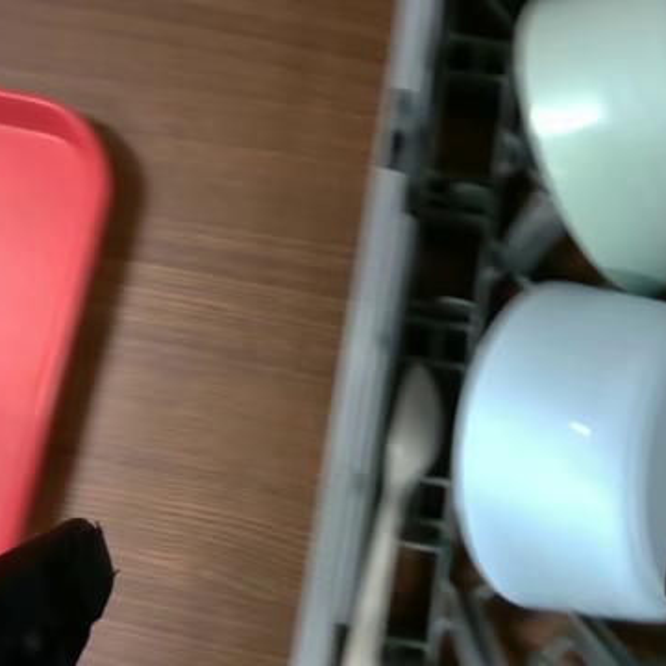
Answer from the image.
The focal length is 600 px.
1. Which way is the bowl at (602, 456), left or right of the gripper jaws?
right
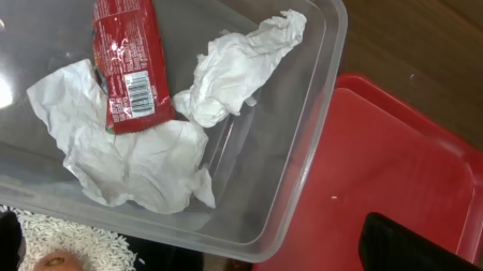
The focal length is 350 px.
2. Which way is the red wrapper, left or right of the gripper jaws?
left
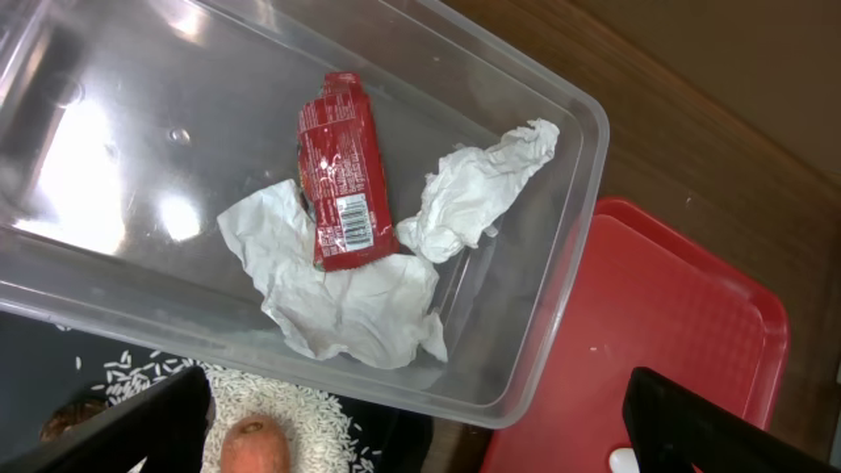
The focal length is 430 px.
3. Which way is the red wrapper, left or right of the gripper jaws?
left
